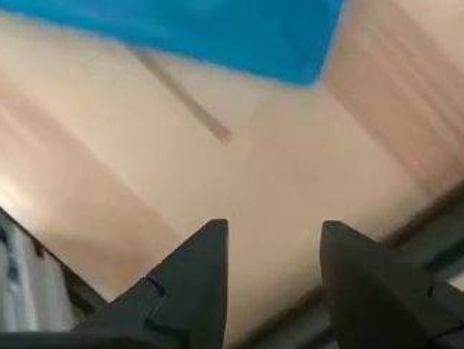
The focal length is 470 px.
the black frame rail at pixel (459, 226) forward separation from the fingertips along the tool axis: 0.053 m.
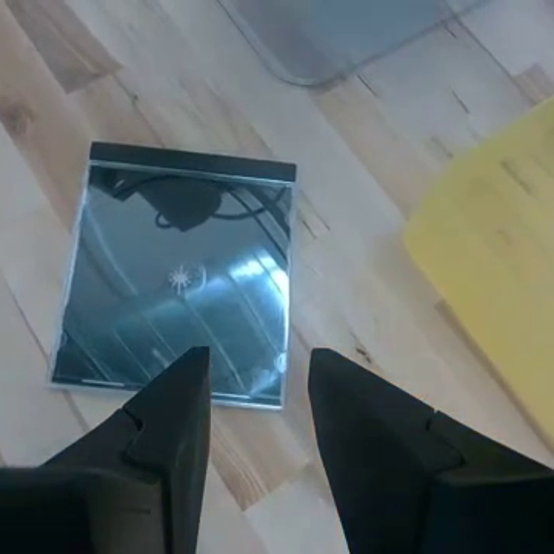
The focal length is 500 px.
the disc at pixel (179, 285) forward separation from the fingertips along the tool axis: 0.170 m.
